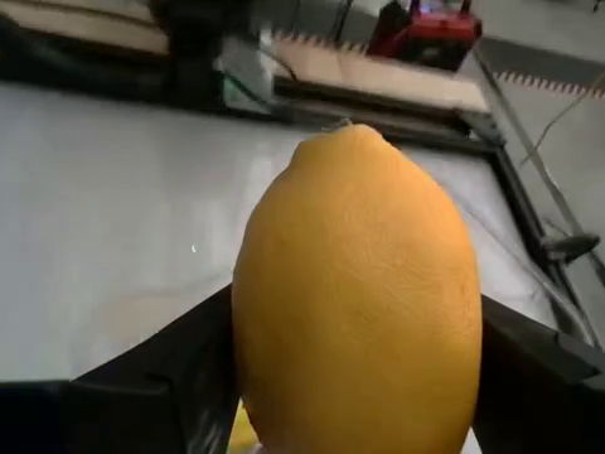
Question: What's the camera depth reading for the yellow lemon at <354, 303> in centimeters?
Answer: Looks like 7.1 centimetres.

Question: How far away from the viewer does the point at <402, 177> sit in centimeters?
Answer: Estimated at 8.1 centimetres.

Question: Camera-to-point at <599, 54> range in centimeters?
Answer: It's about 321.4 centimetres away.

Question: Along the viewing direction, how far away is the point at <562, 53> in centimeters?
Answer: About 304.3 centimetres.

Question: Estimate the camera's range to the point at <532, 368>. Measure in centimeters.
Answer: 7.3 centimetres from the camera.

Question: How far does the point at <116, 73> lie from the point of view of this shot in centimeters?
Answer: Its depth is about 40.5 centimetres.

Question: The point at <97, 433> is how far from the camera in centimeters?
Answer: Close to 4.8 centimetres.

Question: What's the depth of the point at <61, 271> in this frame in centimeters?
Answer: I'd estimate 29.3 centimetres.

